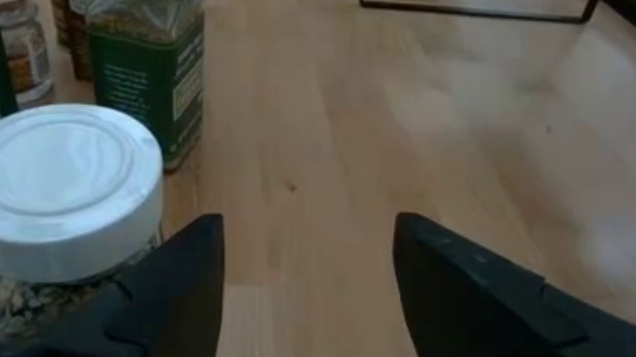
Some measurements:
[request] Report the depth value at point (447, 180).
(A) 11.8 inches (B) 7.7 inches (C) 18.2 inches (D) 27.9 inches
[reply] (A)
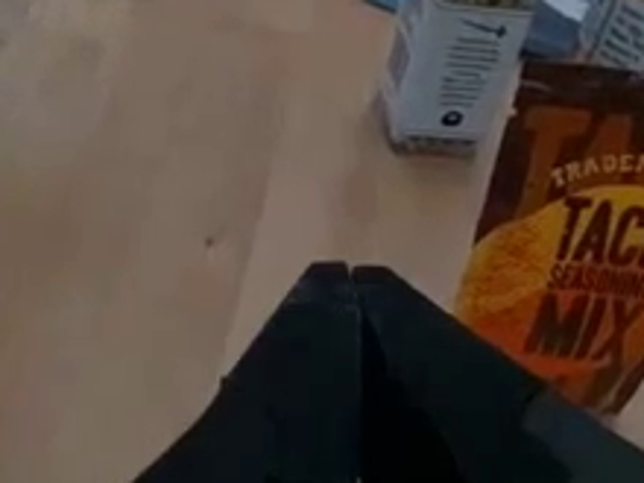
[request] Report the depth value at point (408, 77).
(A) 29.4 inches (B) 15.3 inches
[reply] (B)
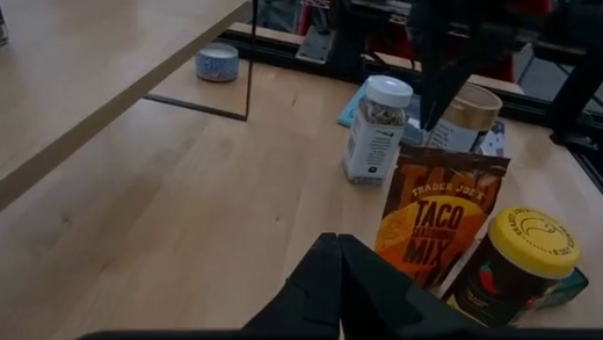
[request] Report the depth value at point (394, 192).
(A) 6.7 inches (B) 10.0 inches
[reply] (B)
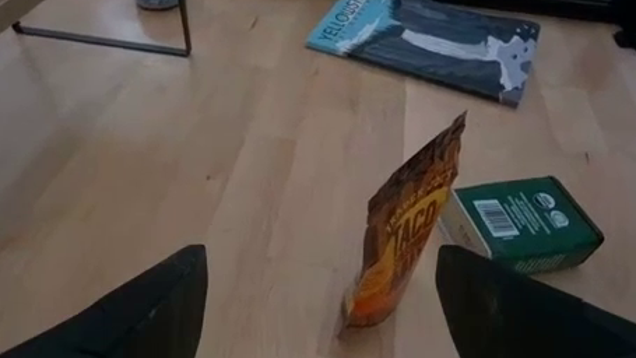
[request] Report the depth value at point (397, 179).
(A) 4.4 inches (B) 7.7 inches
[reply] (B)
